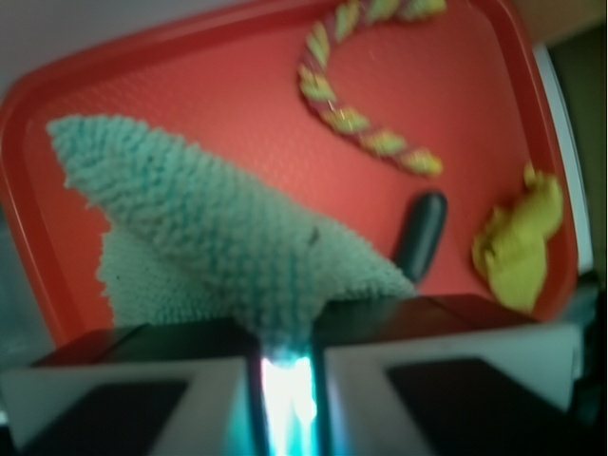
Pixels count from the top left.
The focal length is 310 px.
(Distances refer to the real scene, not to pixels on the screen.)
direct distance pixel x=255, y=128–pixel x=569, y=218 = 25.3 cm
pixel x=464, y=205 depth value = 23.4 cm
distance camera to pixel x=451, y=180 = 23.0 cm
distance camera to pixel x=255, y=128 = 21.0 cm
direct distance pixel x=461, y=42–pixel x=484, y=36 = 2.3 cm
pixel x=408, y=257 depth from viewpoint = 21.7 cm
